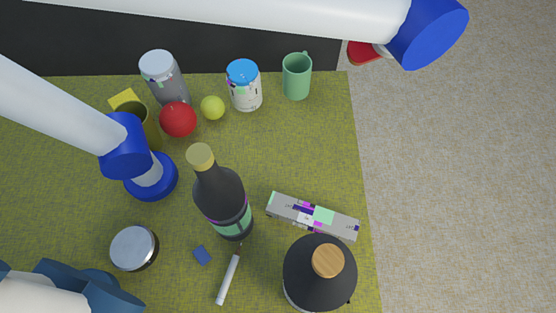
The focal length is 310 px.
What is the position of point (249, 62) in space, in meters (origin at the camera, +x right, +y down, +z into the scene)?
(-0.064, -0.208, 0.679)

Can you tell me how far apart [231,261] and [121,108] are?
38.1 centimetres

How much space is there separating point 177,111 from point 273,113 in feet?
0.74

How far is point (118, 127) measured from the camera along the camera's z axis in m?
0.50

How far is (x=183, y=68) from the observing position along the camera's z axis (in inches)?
39.32

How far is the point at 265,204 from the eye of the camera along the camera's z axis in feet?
2.10

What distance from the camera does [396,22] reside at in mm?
327

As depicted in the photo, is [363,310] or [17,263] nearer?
[363,310]

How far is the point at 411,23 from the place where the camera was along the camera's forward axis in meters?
0.32

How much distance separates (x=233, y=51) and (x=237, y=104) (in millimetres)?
294

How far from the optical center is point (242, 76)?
660 mm

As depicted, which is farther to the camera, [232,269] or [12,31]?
[12,31]

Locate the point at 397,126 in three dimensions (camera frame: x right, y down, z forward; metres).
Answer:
(0.623, -0.157, 1.603)

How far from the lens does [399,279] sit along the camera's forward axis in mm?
1263

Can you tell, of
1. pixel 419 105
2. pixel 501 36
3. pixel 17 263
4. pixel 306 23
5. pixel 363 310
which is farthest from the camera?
pixel 501 36

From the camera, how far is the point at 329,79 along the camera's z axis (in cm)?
79.3

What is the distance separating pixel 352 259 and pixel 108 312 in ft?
1.00

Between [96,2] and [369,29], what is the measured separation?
25.7 centimetres

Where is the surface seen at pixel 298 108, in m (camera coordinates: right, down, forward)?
(0.049, -0.116, 0.752)

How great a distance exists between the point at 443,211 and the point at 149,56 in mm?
1343

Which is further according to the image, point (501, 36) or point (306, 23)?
point (501, 36)

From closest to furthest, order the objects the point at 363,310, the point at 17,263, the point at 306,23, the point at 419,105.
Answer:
the point at 306,23 → the point at 363,310 → the point at 17,263 → the point at 419,105

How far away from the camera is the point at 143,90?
0.79m
